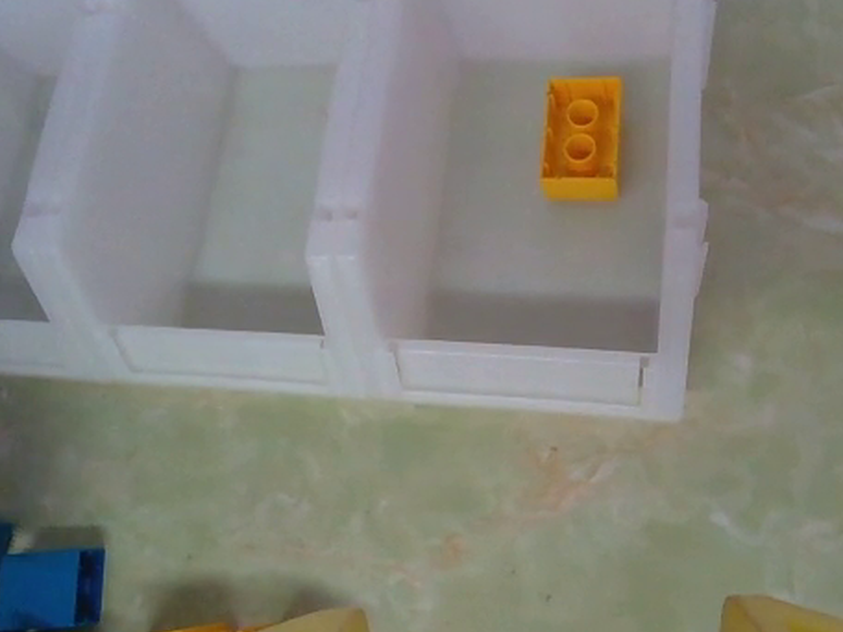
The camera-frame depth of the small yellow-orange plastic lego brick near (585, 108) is 30.4 cm.
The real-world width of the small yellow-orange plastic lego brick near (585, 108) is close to 3.1 cm.
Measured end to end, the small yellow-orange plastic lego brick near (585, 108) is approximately 5.2 cm.
